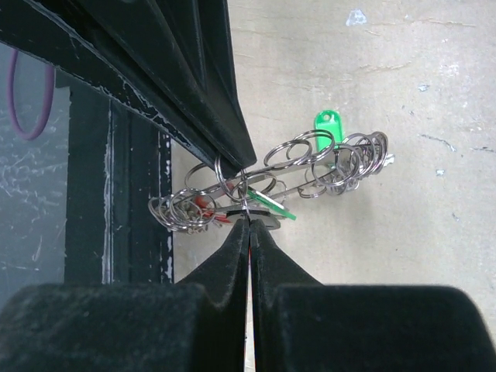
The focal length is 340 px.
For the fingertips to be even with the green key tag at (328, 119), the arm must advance 14 cm.
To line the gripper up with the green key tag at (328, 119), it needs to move 6 cm right.
